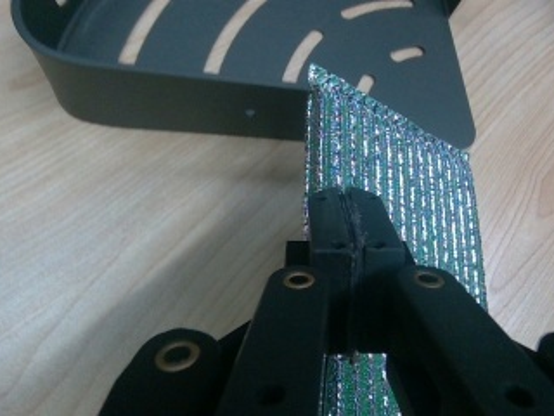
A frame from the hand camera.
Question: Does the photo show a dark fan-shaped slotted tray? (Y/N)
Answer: Y

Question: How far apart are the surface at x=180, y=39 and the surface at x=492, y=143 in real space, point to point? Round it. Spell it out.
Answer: seven inches

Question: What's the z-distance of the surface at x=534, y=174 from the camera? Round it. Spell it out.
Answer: eight inches

